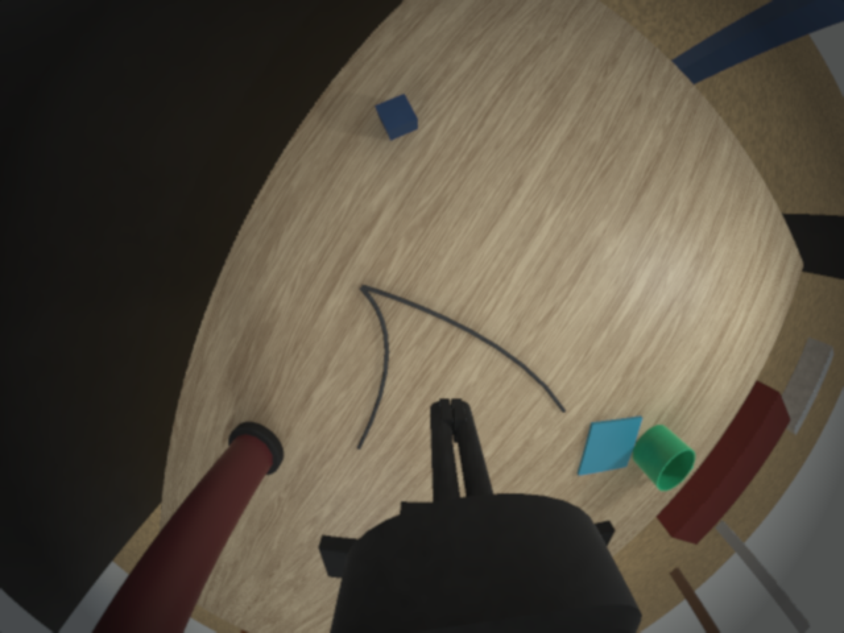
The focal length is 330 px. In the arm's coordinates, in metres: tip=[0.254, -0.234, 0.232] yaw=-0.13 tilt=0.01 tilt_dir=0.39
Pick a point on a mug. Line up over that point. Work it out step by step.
Mug: pixel (660, 452)
Spot straight below the gripper: (434, 319)
Gap right in the image: about 0.347 m
Gap up in the image: about -0.197 m
Image right, in the arm's axes = (cos(yaw), sin(yaw)) = (cos(-0.13), sin(-0.13)) = (0.992, -0.130)
Image up, in the arm's axes = (-sin(yaw), cos(yaw)) = (0.130, 0.992)
Move = gap right * image right + gap up * image up = 0.347 * (0.992, -0.130) + (-0.197) * (0.130, 0.992) = (0.319, -0.241) m
Target = tip + move = (0.254, -0.234) + (0.319, -0.241) = (0.573, -0.475) m
Length of the move = sqrt(0.319^2 + (-0.241)^2) = 0.400 m
Lined up before moving (within 0.02 m)? 0.400 >= 0.02, so no
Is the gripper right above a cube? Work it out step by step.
Cube: pixel (397, 116)
Spot straight below the gripper: (434, 319)
Gap right in the image: about -0.041 m
Gap up in the image: about 0.230 m
Image right, in the arm's axes = (cos(yaw), sin(yaw)) = (cos(-0.13), sin(-0.13)) = (0.992, -0.130)
Image up, in the arm's axes = (-sin(yaw), cos(yaw)) = (0.130, 0.992)
Move = gap right * image right + gap up * image up = -0.041 * (0.992, -0.130) + 0.230 * (0.130, 0.992) = (-0.011, 0.233) m
Target = tip + move = (0.254, -0.234) + (-0.011, 0.233) = (0.243, -0.001) m
Length of the move = sqrt((-0.011)^2 + 0.233^2) = 0.233 m
Lined up (within 0.02 m)? 0.233 >= 0.02, so no
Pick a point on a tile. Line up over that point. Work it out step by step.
Tile: pixel (609, 445)
Spot straight below the gripper: (434, 319)
Gap right in the image: about 0.277 m
Gap up in the image: about -0.200 m
Image right, in the arm's axes = (cos(yaw), sin(yaw)) = (cos(-0.13), sin(-0.13)) = (0.992, -0.130)
Image up, in the arm's axes = (-sin(yaw), cos(yaw)) = (0.130, 0.992)
Move = gap right * image right + gap up * image up = 0.277 * (0.992, -0.130) + (-0.200) * (0.130, 0.992) = (0.249, -0.234) m
Target = tip + move = (0.254, -0.234) + (0.249, -0.234) = (0.503, -0.468) m
Length of the move = sqrt(0.249^2 + (-0.234)^2) = 0.342 m
Lined up before moving (within 0.02 m)? 0.342 >= 0.02, so no
